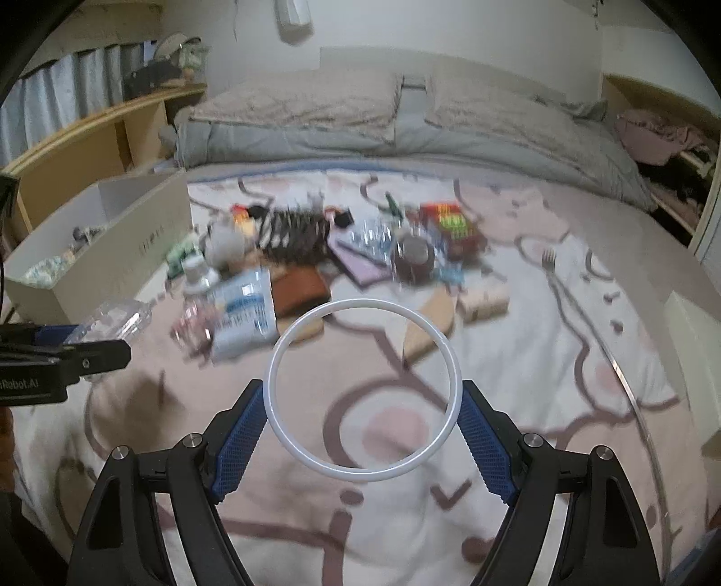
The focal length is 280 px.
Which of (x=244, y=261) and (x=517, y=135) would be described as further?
(x=517, y=135)

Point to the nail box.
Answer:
(114, 317)

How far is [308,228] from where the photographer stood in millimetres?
281

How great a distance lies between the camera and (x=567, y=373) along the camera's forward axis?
20.7cm

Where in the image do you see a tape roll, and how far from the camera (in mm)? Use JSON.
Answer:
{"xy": [413, 257], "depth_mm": 283}

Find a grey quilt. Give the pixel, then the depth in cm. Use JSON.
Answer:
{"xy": [405, 126], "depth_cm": 70.3}

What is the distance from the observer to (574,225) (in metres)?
0.46

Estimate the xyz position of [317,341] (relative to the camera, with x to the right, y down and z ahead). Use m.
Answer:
(-0.039, 0.026, 0.237)

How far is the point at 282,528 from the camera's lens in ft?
0.42

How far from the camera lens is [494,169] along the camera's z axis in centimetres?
70.8

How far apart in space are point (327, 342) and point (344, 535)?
15.5 centimetres

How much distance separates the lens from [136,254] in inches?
10.74

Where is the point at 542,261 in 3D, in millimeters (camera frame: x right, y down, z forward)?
(257, -70, 334)

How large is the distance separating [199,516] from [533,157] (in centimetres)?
101.0

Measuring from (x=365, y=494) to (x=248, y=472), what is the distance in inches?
3.11

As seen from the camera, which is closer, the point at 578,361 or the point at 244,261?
the point at 578,361

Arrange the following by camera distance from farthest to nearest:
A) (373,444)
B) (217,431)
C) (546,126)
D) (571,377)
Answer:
(546,126) → (571,377) → (373,444) → (217,431)

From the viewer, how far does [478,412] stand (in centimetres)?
8.6

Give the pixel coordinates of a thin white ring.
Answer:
(364, 390)

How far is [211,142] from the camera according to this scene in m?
0.66

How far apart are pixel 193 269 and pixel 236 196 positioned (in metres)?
0.29
